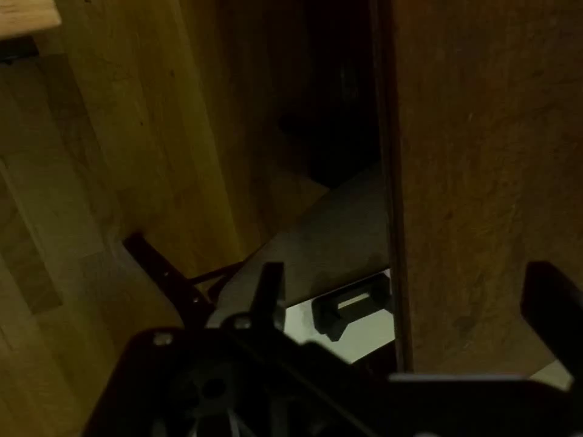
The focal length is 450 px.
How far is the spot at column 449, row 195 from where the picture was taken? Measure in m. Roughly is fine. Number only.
0.30
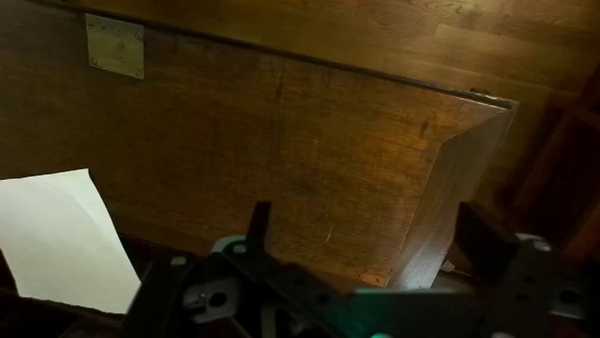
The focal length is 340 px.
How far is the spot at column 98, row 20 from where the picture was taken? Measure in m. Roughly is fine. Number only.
0.44
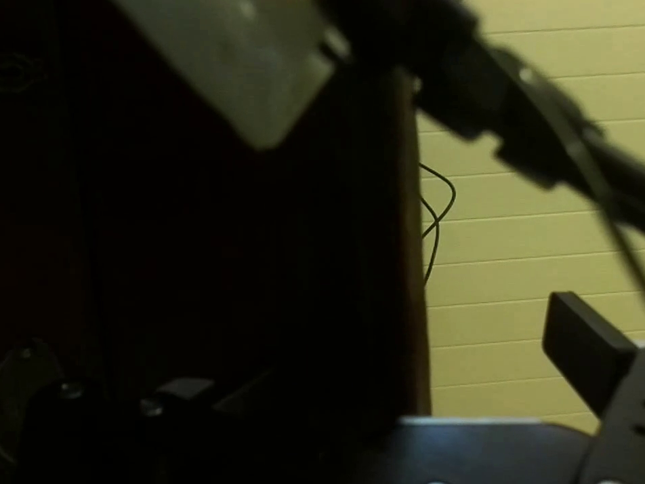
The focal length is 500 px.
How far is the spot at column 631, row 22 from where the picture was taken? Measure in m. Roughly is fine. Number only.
0.88
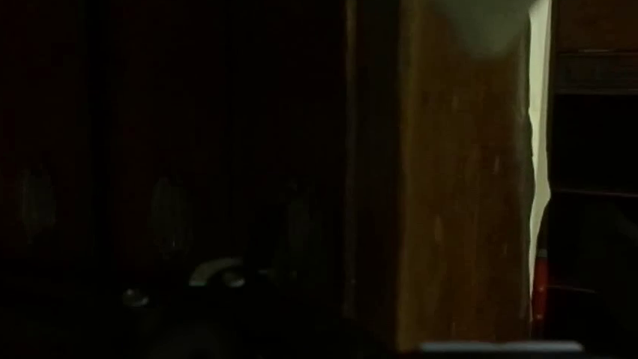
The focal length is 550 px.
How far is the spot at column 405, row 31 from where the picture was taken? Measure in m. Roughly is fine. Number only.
0.13
